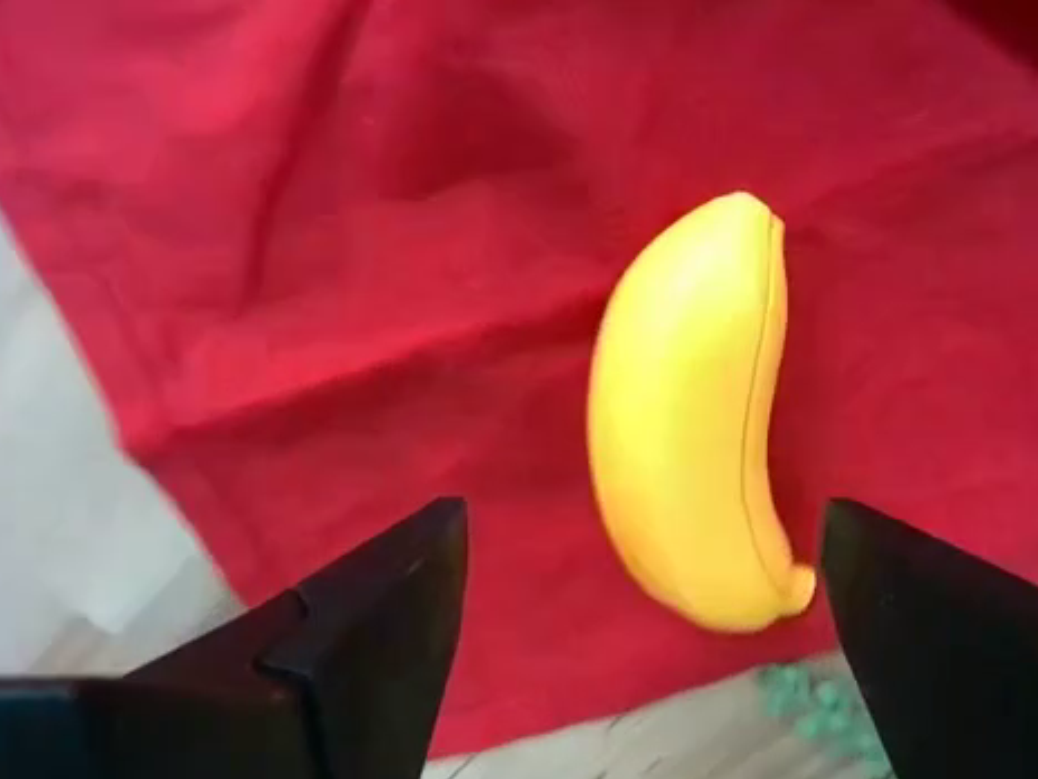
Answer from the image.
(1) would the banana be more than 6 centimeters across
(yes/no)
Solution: No
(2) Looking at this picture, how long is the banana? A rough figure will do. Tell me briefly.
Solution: around 8 centimeters
